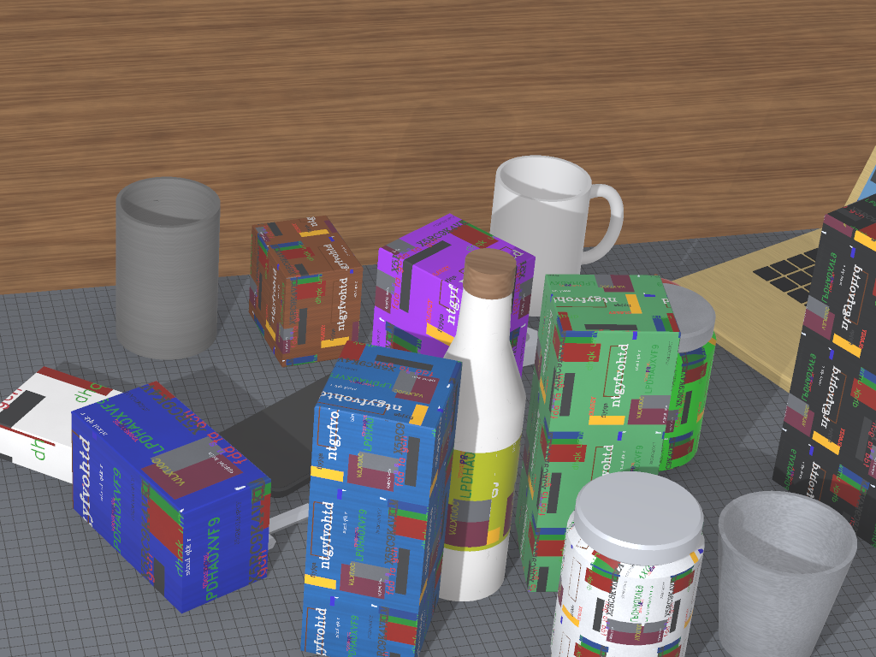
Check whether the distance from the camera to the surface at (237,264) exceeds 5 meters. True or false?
false
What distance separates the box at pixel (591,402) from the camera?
1.30 meters
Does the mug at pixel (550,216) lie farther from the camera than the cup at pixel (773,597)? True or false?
true
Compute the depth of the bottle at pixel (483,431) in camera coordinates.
1.30 meters
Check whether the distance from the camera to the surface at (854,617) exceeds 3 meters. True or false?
false
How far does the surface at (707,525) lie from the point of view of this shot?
1.45 meters
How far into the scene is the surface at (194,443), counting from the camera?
1.35 meters
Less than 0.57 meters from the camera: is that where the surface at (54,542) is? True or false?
false
